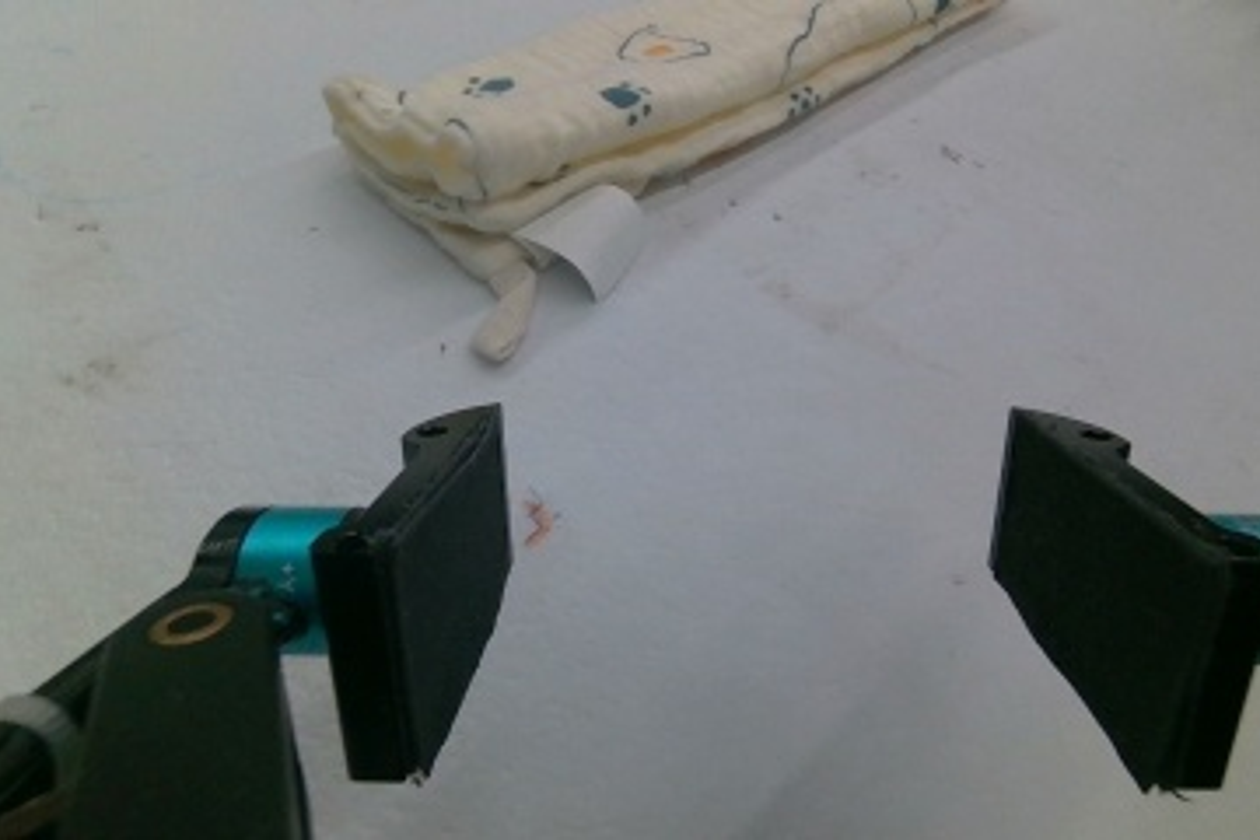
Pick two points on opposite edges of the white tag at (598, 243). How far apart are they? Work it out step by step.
Real size ≈ 2.3 cm
Endpoints: (562, 206), (626, 271)
Size in pixels = √((626 - 562)² + (271 - 206)²) = 91 px
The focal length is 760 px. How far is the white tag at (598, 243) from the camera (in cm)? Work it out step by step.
Distance = focal length · real size / size in pixels = 760 · 2.3 / 91 = 19.2 cm
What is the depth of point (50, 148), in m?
0.218
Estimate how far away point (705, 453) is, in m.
0.171
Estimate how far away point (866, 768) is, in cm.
13.3
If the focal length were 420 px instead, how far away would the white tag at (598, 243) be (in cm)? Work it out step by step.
Distance = focal length · real size / size in pixels = 420 · 2.3 / 91 = 10.6 cm
